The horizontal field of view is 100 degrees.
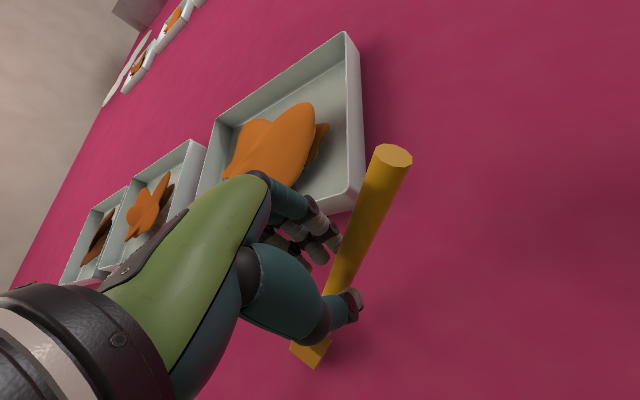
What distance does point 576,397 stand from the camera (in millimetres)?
182

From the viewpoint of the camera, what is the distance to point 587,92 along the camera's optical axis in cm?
24.4

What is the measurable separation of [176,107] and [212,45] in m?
0.288

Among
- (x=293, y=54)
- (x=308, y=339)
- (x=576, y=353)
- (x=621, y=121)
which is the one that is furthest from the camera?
(x=293, y=54)

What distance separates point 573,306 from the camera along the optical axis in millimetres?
199

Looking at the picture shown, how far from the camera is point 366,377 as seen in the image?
0.879 ft

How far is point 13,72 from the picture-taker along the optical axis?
285.5 centimetres

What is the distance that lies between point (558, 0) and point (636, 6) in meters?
0.068

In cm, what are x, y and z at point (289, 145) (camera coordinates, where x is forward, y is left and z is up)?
(40.8, 4.6, 8.3)

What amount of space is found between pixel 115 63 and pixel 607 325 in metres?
5.062

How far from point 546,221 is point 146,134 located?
4.571ft

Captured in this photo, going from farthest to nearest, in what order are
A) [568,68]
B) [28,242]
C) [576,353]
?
[28,242] → [568,68] → [576,353]

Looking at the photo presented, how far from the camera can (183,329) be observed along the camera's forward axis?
0.068 metres

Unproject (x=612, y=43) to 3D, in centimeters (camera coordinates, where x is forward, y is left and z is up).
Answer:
(24.6, -26.9, 14.4)

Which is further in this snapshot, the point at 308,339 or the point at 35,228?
the point at 35,228

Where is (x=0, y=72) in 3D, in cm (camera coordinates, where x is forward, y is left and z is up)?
(277.5, 331.0, 132.1)

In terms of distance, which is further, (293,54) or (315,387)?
(293,54)

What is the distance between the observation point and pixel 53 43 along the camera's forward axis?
3.200 m

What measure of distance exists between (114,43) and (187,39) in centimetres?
349.8

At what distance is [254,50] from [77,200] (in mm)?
1593

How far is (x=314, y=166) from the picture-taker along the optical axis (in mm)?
427

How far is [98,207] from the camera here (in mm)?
1057

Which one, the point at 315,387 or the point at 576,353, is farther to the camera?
the point at 315,387
